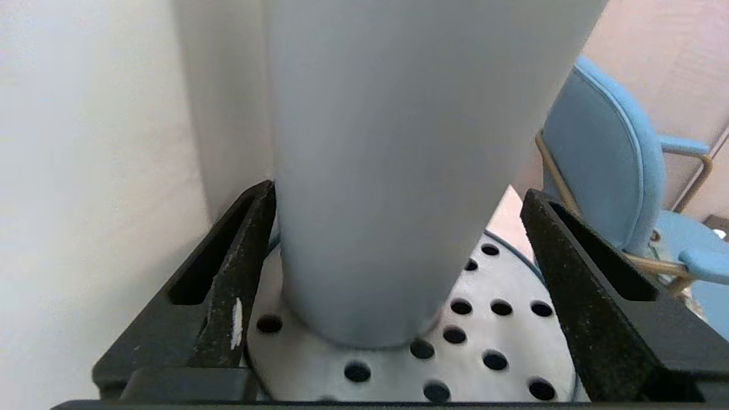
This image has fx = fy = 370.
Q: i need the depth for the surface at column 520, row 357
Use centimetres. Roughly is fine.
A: About 14 centimetres
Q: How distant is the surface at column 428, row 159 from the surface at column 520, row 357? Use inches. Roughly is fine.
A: About 4 inches
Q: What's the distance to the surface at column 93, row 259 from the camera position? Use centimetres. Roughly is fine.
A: About 10 centimetres
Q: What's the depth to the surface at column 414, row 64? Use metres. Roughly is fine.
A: About 0.07 metres
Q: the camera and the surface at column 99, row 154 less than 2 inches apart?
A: No
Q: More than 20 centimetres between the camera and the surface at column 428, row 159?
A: No
